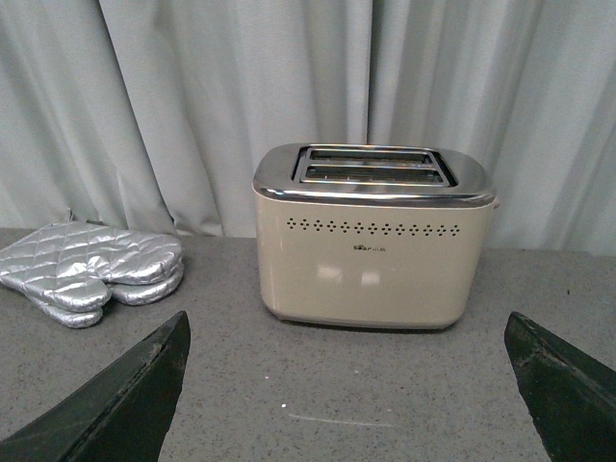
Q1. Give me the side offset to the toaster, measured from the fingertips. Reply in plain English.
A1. From here, 5.8 cm right.

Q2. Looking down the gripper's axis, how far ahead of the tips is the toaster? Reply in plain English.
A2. Estimated 25.6 cm.

